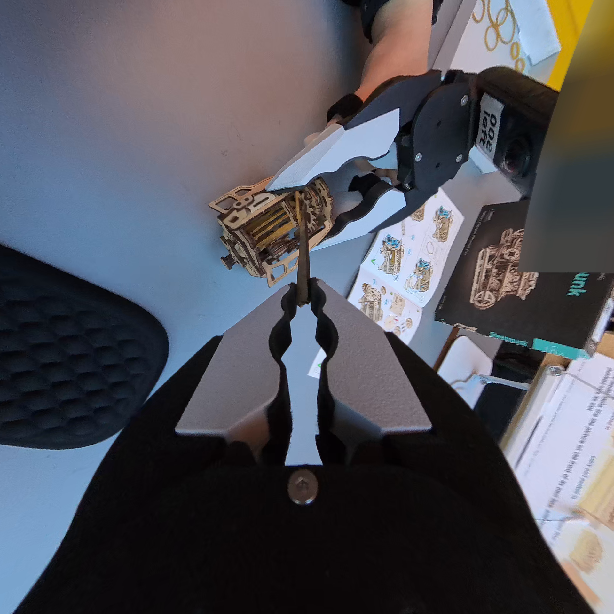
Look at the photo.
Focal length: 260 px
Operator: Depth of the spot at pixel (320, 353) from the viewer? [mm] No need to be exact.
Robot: The spot at pixel (320, 353) sits about 322mm away.
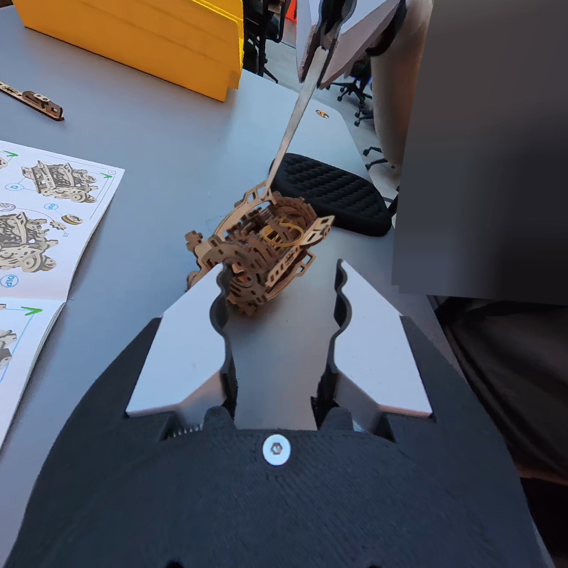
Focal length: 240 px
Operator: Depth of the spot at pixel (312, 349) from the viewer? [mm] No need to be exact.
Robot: The spot at pixel (312, 349) sits about 198mm away.
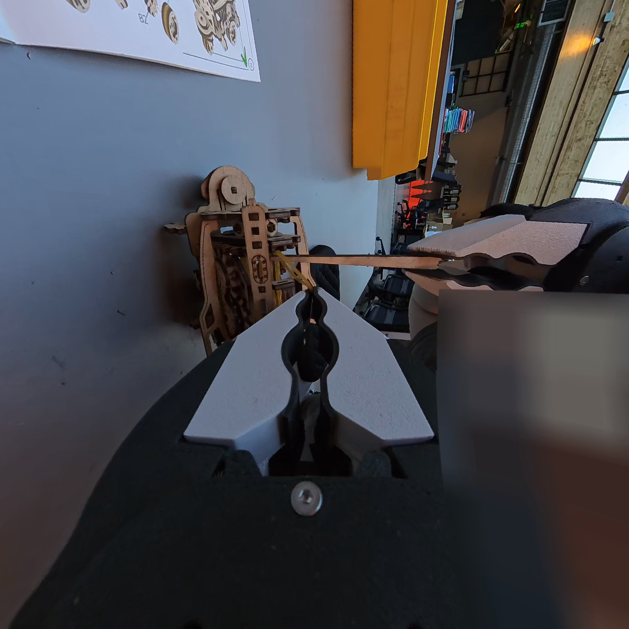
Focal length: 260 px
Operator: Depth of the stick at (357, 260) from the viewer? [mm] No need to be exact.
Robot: The stick at (357, 260) sits about 148mm away.
